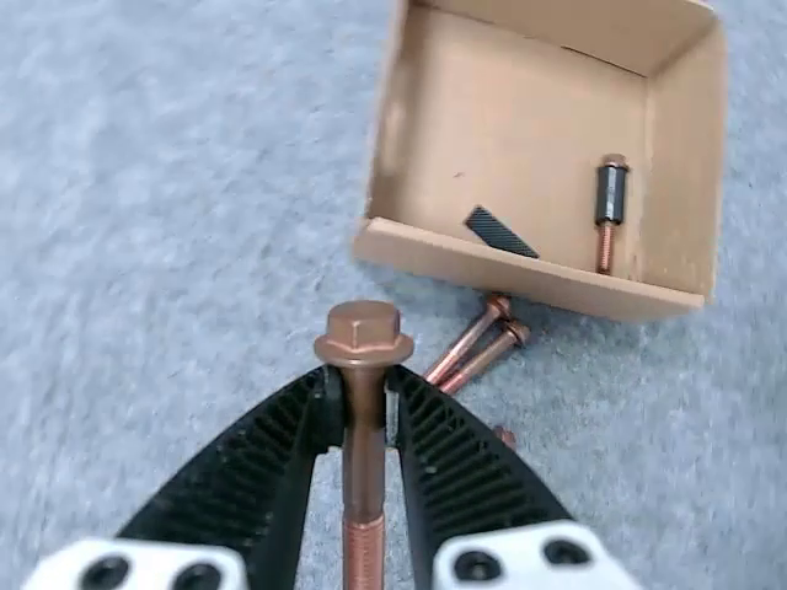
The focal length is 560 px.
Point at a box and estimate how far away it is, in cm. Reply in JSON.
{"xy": [517, 278], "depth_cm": 29.4}
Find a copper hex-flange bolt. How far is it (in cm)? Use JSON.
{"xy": [362, 334], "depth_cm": 12.8}
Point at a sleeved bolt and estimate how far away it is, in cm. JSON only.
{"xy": [611, 209], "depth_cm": 33.9}
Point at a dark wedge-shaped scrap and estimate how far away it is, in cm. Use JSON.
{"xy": [498, 231], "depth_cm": 33.4}
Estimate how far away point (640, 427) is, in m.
0.333
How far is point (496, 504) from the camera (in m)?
0.087
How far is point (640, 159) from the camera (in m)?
0.361
